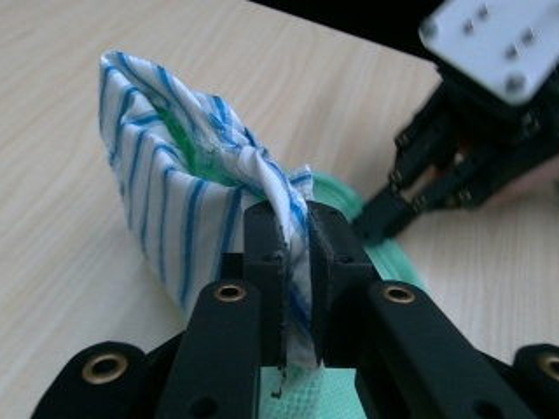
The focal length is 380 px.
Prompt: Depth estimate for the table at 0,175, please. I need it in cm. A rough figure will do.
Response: 24 centimetres.

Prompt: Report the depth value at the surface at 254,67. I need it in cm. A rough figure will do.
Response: 35 centimetres.

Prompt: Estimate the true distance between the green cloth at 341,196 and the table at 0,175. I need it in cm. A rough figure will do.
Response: 23 centimetres.

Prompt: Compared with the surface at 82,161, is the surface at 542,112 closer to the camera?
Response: Yes.

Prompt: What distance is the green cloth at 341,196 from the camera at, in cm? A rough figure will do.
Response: 27 centimetres.

